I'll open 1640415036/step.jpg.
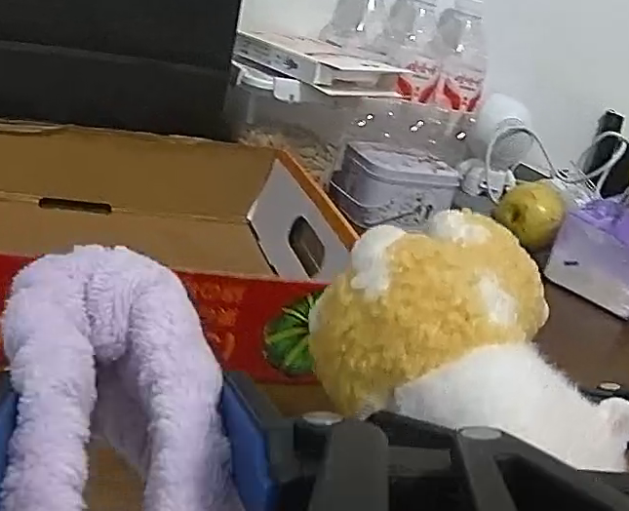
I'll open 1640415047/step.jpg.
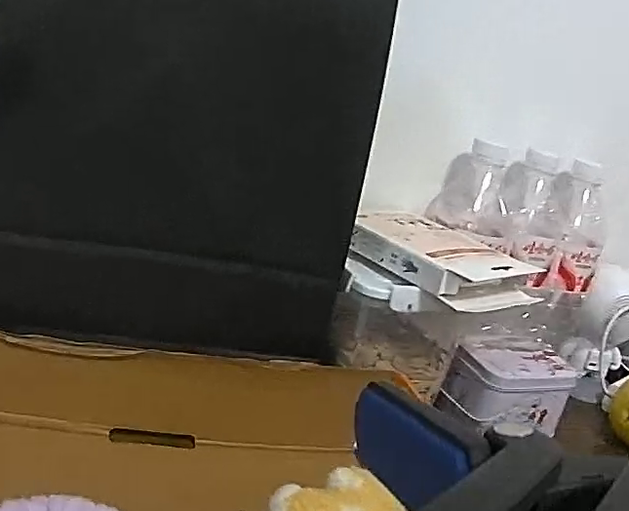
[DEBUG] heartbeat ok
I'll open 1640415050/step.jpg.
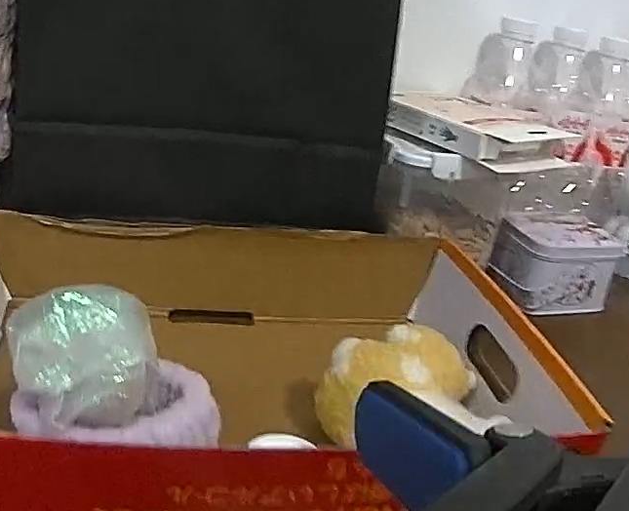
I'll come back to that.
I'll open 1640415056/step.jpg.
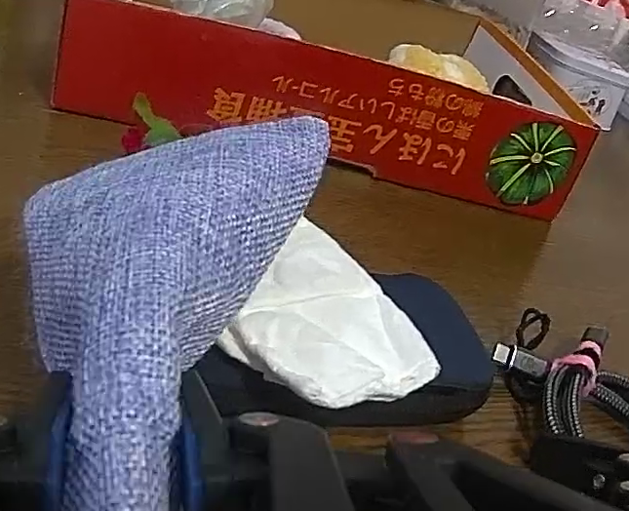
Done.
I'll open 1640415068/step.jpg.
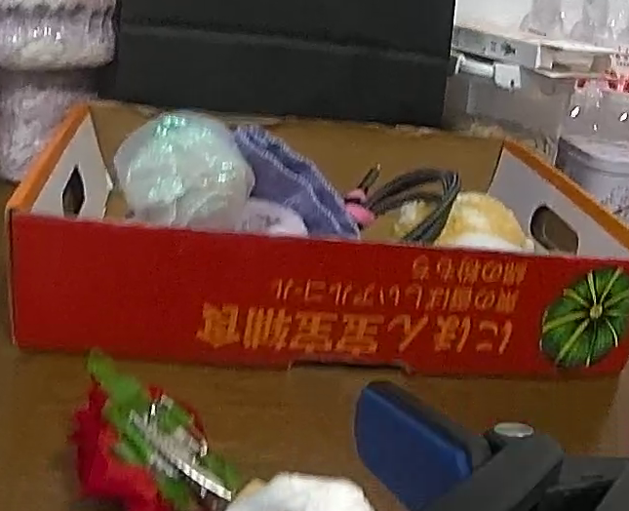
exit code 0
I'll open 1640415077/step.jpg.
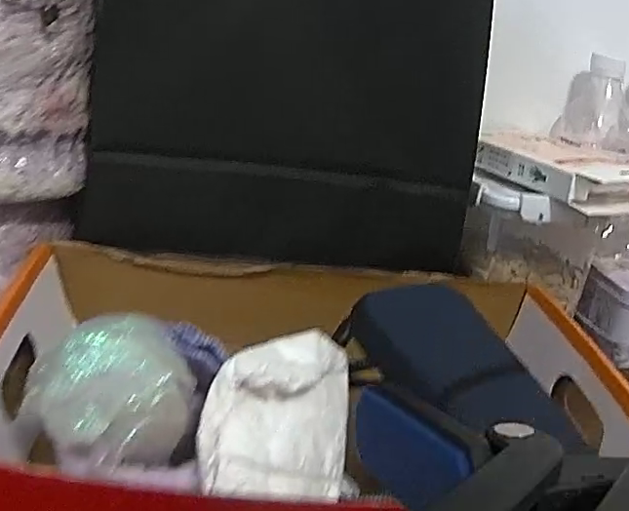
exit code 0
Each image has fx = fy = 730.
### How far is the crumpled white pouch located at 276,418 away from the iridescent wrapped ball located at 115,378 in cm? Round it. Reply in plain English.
About 7 centimeters.

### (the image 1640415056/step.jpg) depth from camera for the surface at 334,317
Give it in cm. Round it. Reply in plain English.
It's 23 centimeters away.

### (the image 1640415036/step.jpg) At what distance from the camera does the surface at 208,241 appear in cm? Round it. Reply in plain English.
Looks like 57 centimeters.

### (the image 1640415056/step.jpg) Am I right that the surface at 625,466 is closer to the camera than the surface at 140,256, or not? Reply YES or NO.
NO.

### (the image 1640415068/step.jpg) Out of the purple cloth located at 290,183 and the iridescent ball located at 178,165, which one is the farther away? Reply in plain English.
Farther: the purple cloth

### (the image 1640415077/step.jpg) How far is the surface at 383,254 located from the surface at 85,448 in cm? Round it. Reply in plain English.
Estimated: 28 centimeters.

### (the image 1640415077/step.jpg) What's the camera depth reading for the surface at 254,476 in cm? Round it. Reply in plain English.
Estimated at 28 centimeters.

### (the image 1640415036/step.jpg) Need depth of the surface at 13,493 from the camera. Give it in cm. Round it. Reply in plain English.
About 11 centimeters from the camera.

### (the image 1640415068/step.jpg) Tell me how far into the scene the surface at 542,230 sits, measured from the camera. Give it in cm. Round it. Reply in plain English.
48 centimeters.

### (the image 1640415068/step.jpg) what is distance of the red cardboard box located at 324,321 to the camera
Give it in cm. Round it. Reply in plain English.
Close to 33 centimeters.

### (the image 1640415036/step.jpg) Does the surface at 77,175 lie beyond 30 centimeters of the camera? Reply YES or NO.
YES.

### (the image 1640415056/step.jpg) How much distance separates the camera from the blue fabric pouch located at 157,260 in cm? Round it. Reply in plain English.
15 centimeters from the camera.

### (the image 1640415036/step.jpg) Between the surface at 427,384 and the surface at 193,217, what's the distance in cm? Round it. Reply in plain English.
~43 centimeters

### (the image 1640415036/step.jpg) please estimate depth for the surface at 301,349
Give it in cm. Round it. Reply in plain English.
Approximately 41 centimeters.

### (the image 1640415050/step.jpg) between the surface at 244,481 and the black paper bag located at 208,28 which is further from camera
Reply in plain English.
That would be the black paper bag located at 208,28.

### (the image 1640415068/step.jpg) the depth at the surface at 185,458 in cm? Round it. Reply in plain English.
Somewhere near 23 centimeters.

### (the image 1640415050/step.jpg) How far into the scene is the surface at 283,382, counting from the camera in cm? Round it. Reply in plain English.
Estimated at 44 centimeters.

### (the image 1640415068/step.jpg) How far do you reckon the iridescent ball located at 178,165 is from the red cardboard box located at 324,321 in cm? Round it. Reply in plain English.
It's about 10 centimeters.

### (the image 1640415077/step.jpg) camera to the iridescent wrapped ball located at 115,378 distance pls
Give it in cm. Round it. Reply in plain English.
About 26 centimeters from the camera.

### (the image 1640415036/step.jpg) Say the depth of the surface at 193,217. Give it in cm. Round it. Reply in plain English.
59 centimeters or so.

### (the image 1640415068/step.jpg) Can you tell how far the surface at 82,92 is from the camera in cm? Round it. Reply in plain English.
The camera is 51 centimeters from the surface at 82,92.

